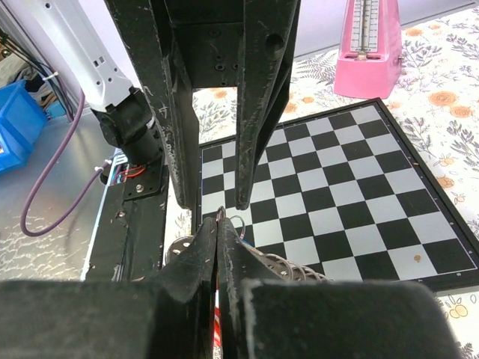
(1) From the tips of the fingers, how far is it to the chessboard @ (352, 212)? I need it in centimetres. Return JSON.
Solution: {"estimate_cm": 29.5}
